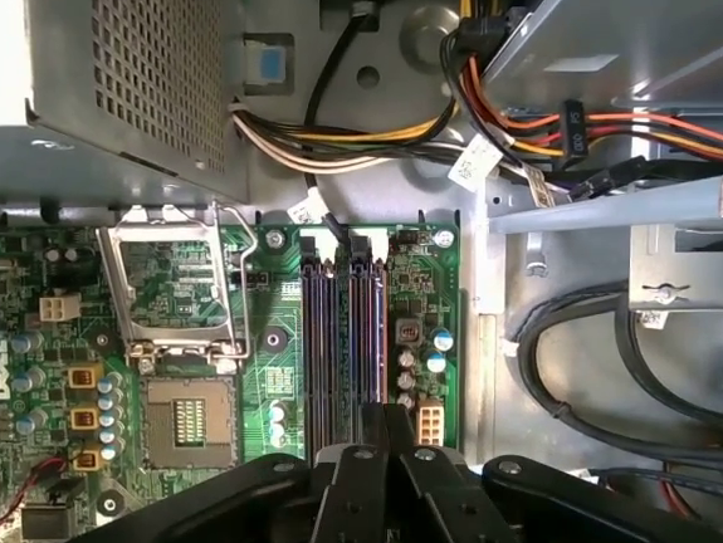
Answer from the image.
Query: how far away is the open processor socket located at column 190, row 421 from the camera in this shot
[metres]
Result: around 0.215 m
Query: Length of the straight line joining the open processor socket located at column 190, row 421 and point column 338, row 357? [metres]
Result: around 0.072 m
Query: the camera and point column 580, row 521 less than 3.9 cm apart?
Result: nope
